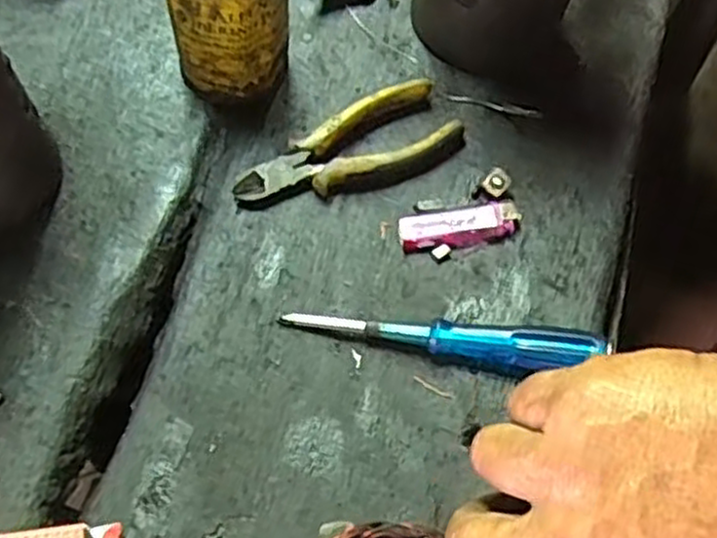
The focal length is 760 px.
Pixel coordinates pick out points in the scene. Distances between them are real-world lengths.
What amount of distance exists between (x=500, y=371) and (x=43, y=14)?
1.363ft

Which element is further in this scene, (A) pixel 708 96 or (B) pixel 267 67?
(A) pixel 708 96

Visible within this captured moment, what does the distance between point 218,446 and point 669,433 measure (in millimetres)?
275

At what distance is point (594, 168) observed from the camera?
52.9 centimetres

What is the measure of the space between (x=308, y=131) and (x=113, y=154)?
0.133 metres

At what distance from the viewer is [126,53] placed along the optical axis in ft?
1.796

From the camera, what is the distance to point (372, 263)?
1.635ft

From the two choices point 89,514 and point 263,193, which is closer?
point 89,514

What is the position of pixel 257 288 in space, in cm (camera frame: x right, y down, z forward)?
(-6.4, 1.2, 48.4)

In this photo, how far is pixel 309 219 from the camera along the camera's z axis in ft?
1.664

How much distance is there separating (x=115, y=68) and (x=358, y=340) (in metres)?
0.263

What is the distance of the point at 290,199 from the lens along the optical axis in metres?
0.507

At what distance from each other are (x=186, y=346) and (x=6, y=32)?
27.9 cm

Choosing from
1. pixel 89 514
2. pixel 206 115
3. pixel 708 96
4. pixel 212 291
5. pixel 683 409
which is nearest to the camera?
pixel 683 409

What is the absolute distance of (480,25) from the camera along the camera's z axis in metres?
0.511

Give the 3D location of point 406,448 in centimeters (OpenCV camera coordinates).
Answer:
(2.8, 10.6, 44.9)

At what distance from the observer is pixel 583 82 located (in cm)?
56.3

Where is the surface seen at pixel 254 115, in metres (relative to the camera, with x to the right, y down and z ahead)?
(-0.073, -0.107, 0.534)

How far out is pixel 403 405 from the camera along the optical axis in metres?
0.460

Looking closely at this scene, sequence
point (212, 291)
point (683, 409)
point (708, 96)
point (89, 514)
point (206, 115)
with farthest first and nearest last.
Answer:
point (708, 96)
point (206, 115)
point (212, 291)
point (89, 514)
point (683, 409)

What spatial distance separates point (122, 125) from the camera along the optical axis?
52.3cm

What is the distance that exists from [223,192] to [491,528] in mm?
313
